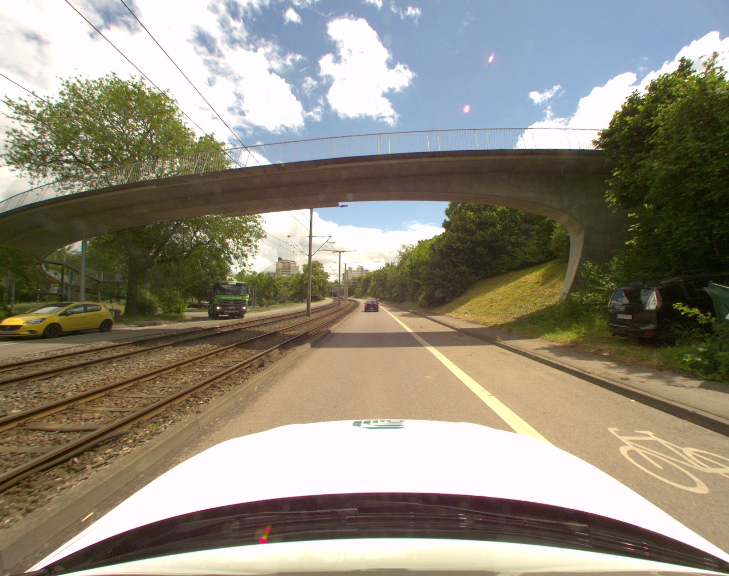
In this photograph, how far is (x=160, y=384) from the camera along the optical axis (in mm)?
6500

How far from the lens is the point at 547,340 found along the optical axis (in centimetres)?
1023

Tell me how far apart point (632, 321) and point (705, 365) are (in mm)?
2776

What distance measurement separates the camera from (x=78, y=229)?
20.0 m

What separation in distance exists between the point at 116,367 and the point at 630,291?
13084 mm

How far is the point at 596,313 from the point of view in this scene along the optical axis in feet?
36.9

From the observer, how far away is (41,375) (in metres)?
6.63

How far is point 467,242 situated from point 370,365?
2618 centimetres

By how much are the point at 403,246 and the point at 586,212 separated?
175ft

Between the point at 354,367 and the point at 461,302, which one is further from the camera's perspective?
the point at 461,302

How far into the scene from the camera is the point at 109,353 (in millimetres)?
9870

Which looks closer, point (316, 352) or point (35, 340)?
point (316, 352)

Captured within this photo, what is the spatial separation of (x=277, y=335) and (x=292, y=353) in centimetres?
652

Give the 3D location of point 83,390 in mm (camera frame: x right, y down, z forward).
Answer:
(-4981, 1802, 5800)

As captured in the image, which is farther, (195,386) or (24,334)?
(24,334)

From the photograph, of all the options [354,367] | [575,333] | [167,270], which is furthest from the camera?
[167,270]

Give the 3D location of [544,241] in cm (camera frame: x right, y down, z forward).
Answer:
(1594, -406, 2789)

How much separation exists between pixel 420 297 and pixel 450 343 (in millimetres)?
29140

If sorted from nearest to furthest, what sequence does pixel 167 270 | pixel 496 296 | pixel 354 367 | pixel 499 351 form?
pixel 354 367 → pixel 499 351 → pixel 496 296 → pixel 167 270

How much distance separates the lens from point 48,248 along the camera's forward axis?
86.2 ft

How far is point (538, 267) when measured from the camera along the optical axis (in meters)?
25.8

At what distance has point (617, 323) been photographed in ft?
27.5

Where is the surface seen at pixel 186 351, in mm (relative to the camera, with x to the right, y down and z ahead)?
(-5353, 1918, 9754)
